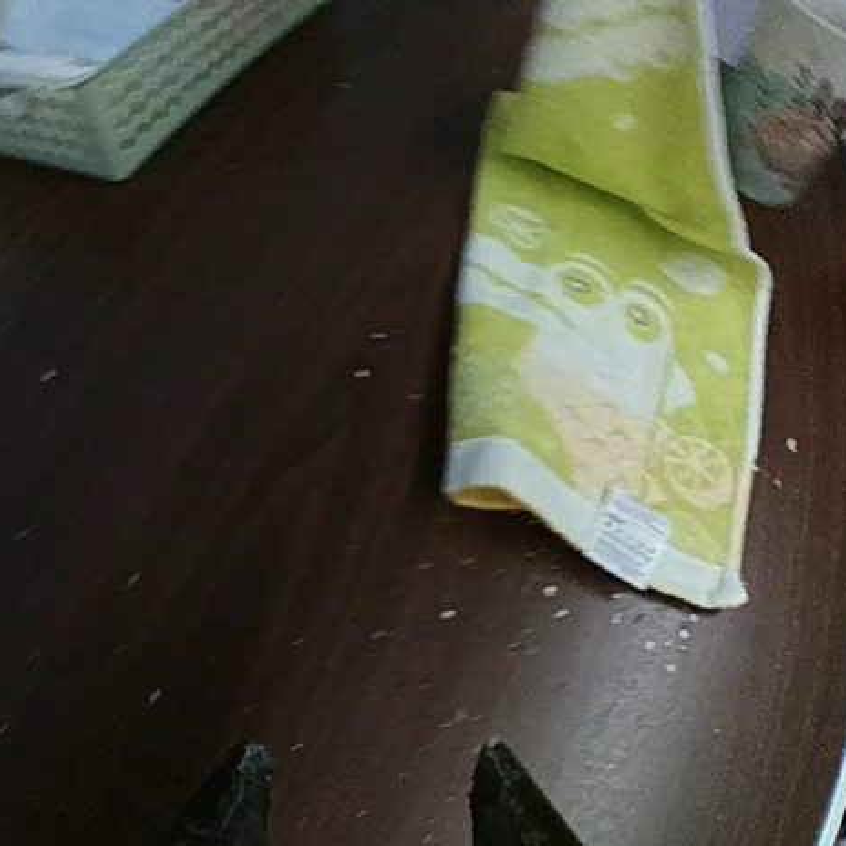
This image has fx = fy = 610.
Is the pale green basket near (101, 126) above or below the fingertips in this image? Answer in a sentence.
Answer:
In the image, the pale green basket near (101, 126) is above the fingertips.
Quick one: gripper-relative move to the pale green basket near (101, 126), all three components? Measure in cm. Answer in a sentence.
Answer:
For the tool tip to get to the pale green basket, move it 14.4cm to the left, 13.4cm up and 26.1cm forward.
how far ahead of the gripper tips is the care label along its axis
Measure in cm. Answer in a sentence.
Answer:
Depth-wise, along the approach, the care label lies in front of the fingers by 12.8cm.
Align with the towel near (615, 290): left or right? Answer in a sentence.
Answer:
Horizontally, the towel is offset from the gripper to the right.
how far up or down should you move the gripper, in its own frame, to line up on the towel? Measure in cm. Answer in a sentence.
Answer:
In the wrist camera image, the vertical offset of the towel from the gripper's pointing line is 4.6cm up.
